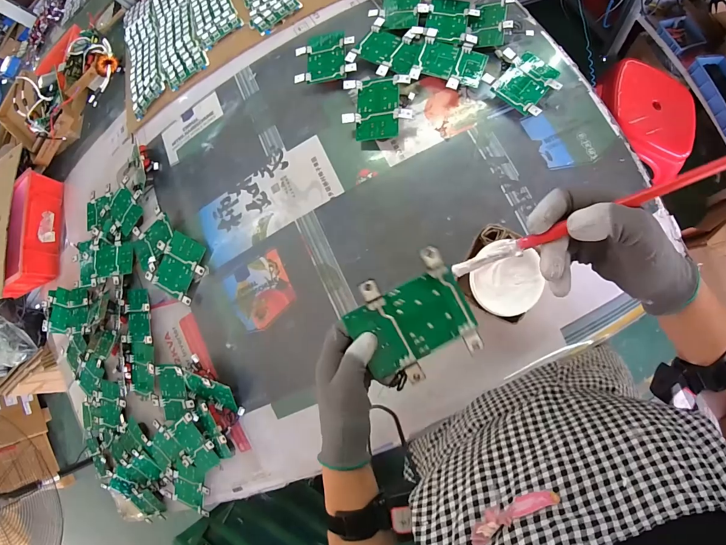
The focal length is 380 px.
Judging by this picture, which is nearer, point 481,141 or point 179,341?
point 481,141

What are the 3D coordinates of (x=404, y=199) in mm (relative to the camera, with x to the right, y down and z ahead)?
(65, -116, 581)

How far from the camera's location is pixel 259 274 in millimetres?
634

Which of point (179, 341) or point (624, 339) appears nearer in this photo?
point (179, 341)

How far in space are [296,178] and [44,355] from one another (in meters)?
1.20

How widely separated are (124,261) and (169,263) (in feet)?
0.48

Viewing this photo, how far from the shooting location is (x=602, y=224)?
20.7 centimetres

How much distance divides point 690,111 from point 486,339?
3.164 ft

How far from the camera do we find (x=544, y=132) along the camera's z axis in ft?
1.73

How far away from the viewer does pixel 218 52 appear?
0.68m

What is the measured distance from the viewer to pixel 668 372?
0.25 meters

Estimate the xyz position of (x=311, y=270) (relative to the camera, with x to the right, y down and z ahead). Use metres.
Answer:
(-0.084, -0.003, 0.611)

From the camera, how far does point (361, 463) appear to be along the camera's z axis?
33.3cm

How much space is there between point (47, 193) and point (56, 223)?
0.380 feet

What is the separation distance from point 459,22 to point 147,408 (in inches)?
39.56

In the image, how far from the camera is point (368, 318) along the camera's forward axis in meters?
0.36

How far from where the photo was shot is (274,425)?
605 millimetres

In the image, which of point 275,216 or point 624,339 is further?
point 624,339

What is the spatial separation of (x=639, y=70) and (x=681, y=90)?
0.495 ft

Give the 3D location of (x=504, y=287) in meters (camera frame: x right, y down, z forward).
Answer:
(0.186, 0.019, 0.468)

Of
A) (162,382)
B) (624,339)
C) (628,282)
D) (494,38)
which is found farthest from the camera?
(624,339)

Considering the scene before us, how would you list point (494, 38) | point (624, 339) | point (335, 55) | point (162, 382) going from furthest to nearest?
1. point (624, 339)
2. point (162, 382)
3. point (335, 55)
4. point (494, 38)

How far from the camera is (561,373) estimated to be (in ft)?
1.30
